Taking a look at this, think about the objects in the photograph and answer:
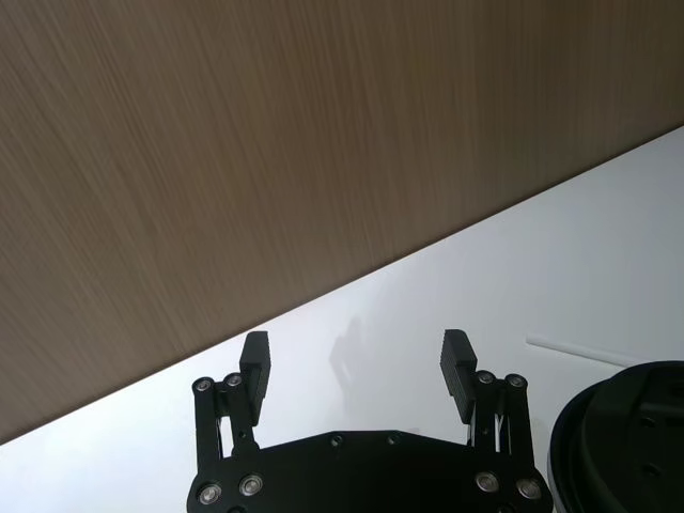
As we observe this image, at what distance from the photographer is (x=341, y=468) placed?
0.113 meters

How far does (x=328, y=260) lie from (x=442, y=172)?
152 millimetres

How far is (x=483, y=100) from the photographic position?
427mm

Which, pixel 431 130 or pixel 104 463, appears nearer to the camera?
pixel 104 463

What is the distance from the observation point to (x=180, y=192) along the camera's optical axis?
33.2 centimetres

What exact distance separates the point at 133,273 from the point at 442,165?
0.311 m

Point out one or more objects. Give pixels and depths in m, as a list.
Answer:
- straw [581, 350]: 0.296 m

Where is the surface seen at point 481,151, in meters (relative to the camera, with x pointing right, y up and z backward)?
(0.152, 0.116, -0.452)

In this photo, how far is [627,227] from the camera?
0.414 meters

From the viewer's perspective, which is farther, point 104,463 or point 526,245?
point 526,245

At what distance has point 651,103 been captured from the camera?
548mm

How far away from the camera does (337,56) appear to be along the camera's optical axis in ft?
1.131

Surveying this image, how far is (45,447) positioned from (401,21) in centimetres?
45.7

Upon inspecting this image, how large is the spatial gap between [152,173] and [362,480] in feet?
0.932

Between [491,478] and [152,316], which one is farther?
[152,316]

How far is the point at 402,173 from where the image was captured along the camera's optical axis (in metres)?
0.418

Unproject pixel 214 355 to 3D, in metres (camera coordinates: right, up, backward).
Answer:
(-0.116, -0.089, -0.386)

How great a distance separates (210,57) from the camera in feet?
0.999
